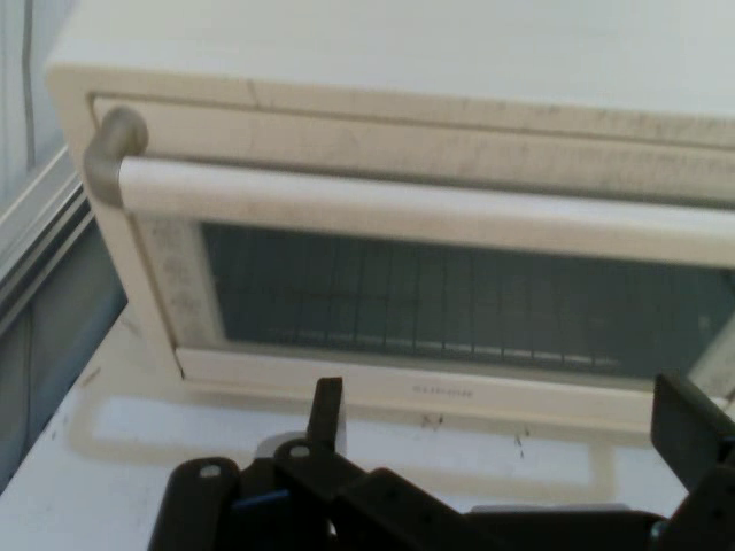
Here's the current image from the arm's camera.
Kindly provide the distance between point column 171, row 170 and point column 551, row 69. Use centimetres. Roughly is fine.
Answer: 18 cm
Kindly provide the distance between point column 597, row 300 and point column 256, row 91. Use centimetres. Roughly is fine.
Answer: 22 cm
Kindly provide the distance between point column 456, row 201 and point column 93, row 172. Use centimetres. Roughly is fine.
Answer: 17 cm
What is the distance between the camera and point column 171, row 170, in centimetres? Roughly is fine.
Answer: 31 cm
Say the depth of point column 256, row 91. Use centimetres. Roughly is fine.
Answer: 32 cm
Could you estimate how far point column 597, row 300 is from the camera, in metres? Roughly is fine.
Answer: 0.40 m
